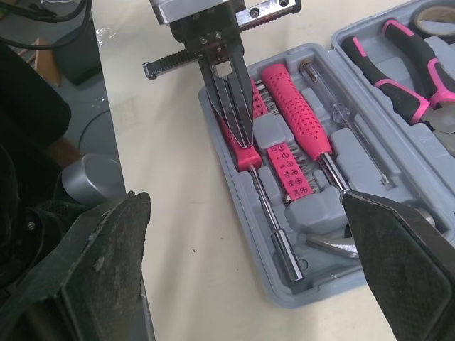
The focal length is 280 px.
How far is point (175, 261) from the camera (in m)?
0.20
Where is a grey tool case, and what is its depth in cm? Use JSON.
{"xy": [408, 153], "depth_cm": 18.0}
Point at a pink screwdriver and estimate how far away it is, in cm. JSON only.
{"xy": [297, 113], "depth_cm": 21.7}
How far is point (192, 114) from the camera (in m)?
0.27
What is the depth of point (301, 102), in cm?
22.1
